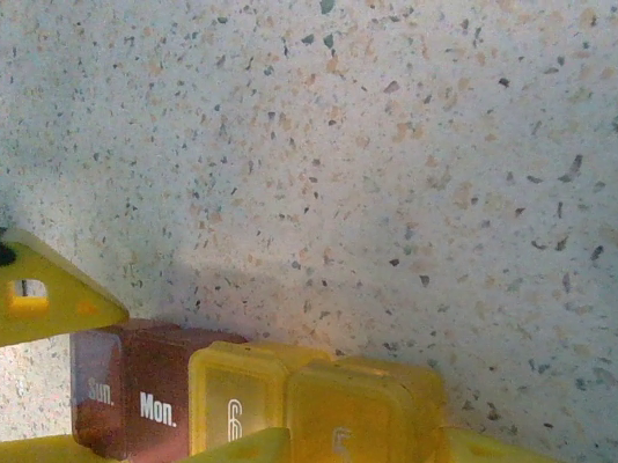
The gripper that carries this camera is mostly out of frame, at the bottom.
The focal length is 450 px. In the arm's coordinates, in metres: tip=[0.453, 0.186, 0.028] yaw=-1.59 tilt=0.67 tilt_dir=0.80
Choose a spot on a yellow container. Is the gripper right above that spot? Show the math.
Yellow container: pixel (363, 416)
Where the gripper would land: (363, 450)
Gap right in the picture ~ 0.003 m
Gap up in the picture ~ 0.009 m
Picture right, in the arm's axes = (cos(yaw), sin(yaw)) = (cos(-1.59), sin(-1.59)) = (-0.019, -1.000)
Picture up, in the arm's axes = (-sin(yaw), cos(yaw)) = (1.000, -0.019)
Move = gap right * picture right + gap up * picture up = 0.003 * (-0.019, -1.000) + 0.009 * (1.000, -0.019) = (0.009, -0.003) m
Goal = tip + move = (0.453, 0.186) + (0.009, -0.003) = (0.462, 0.183) m
Distance to move = sqrt(0.009**2 + (-0.003)**2) = 0.009 m
Lined up (within 0.02 m)? 0.009 < 0.02, so yes
